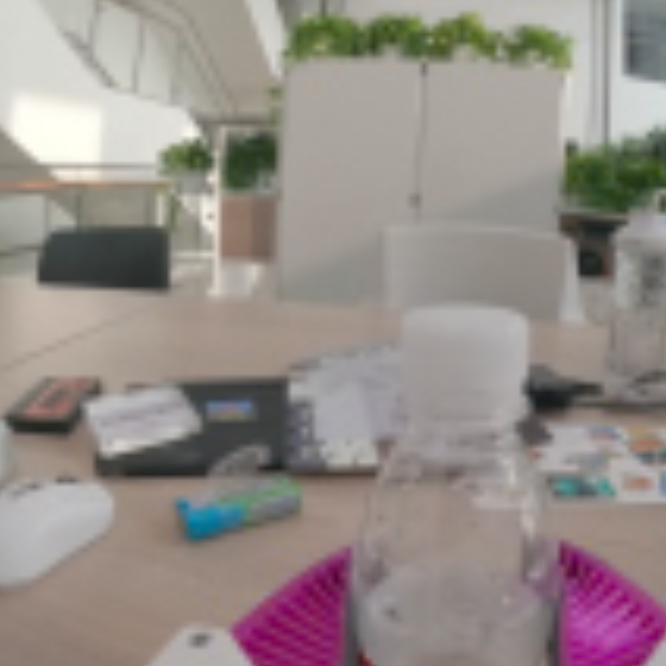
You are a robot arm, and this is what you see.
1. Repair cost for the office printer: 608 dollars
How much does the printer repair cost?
The printer repair costs 608 dollars.
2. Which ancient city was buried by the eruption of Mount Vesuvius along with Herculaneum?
Pompeii
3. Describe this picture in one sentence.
A clear bottle with a white cap stands in front of a bright pink slatted object on a light wooden table scattered with small items, with chairs, a pale partition and green plants behind.
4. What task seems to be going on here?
Possibly handling the clear bottle
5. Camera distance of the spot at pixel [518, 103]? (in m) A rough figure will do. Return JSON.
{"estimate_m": 2.6}
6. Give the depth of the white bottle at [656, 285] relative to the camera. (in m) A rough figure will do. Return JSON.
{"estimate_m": 0.5}
